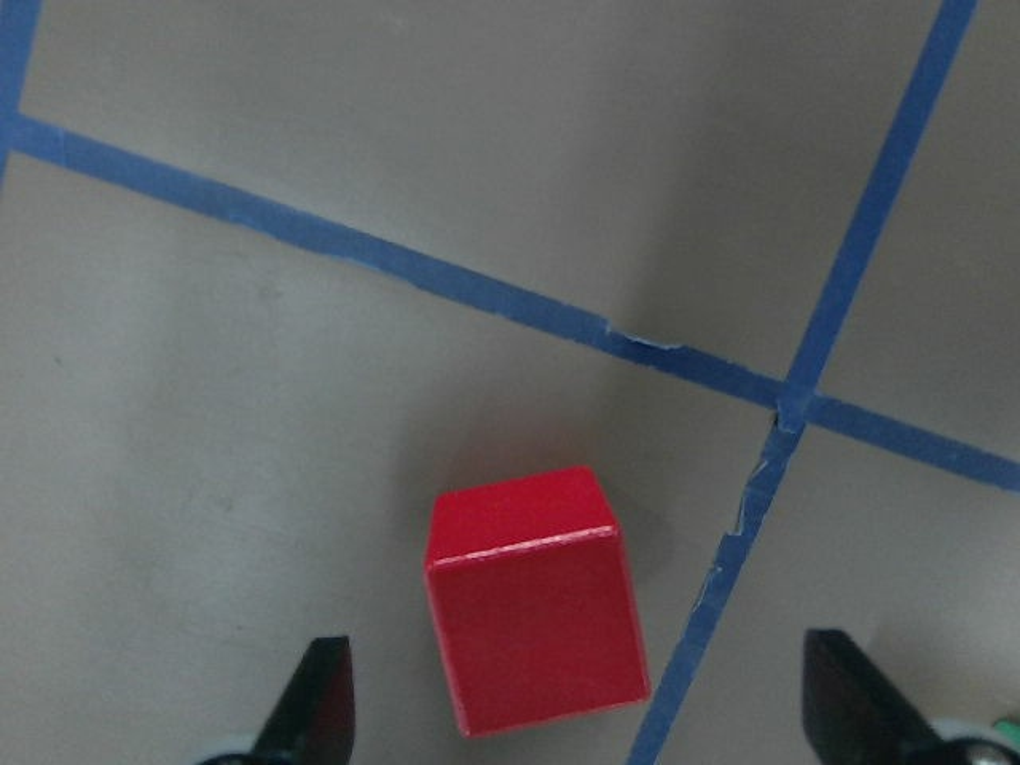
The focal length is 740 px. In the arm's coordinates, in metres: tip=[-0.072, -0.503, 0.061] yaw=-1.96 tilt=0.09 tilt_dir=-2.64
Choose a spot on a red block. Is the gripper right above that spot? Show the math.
Red block: pixel (526, 561)
Where the gripper would land: (560, 608)
Offset right in the picture: about -0.008 m
Offset up in the picture: about 0.012 m
Picture right, in the arm's axes = (cos(yaw), sin(yaw)) = (cos(-1.96), sin(-1.96)) = (-0.379, -0.925)
Picture up, in the arm's axes = (-sin(yaw), cos(yaw)) = (0.925, -0.379)
Move = offset right * picture right + offset up * picture up = -0.008 * (-0.379, -0.925) + 0.012 * (0.925, -0.379) = (0.014, 0.003) m
Goal = tip + move = (-0.072, -0.503) + (0.014, 0.003) = (-0.058, -0.500) m
Distance to move = sqrt(0.014^2 + 0.003^2) = 0.014 m
Lined up (within 0.02 m)? 0.014 < 0.02, so yes
